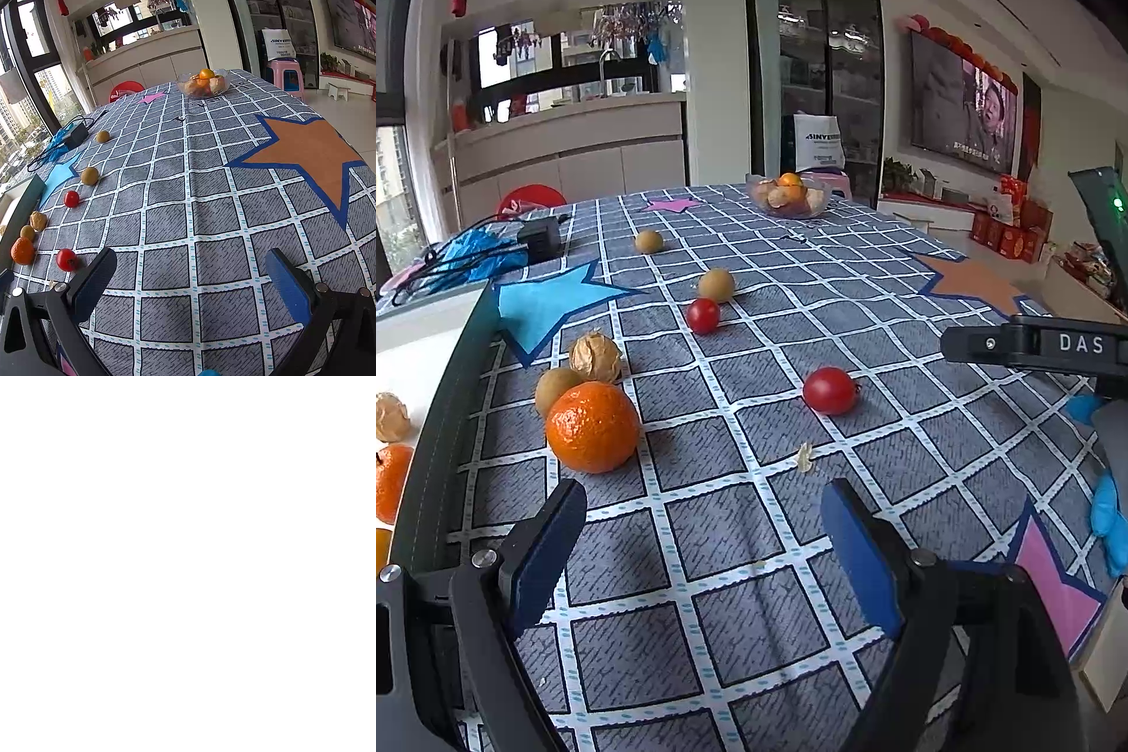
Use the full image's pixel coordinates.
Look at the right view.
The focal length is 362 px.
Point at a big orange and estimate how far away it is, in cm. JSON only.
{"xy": [593, 427], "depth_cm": 13.0}
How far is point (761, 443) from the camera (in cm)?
15.6
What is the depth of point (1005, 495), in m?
0.120
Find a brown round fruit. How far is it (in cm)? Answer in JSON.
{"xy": [716, 285], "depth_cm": 24.3}
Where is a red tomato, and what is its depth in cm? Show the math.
Pixel: (829, 389)
Edge pixels: (809, 373), (850, 411)
Size in the image = sqrt((850 - 809)**2 + (411 - 373)**2) = 56 px
True size ~ 2.6 cm
Distance = focal length * true size / size in the image = 362 * 2.6 / 56 = 16.8 cm
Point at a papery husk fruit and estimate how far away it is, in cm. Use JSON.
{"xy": [596, 356], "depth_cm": 17.8}
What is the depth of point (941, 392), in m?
0.176
